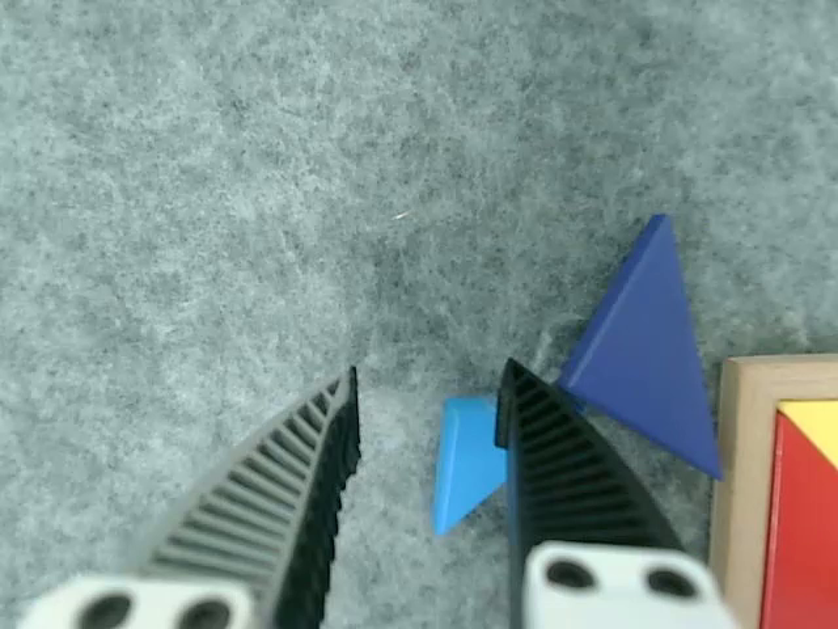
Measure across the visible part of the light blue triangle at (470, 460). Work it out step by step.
Actual span ≈ 3.0 cm
Edge pixels: (470, 397), (470, 513)
Span in the image = 513 - 397 = 116 px
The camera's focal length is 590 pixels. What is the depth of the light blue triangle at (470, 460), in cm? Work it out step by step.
Distance from the camera = focal length * actual span / span in the image = 590 * 3.0 / 116 = 15.3 cm
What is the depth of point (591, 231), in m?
0.14
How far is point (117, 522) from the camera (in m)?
0.15
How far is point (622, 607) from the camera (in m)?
0.07
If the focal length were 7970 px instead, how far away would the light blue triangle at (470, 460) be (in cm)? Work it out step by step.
Distance from the camera = focal length * actual span / span in the image = 7970 * 3.0 / 116 = 206.1 cm
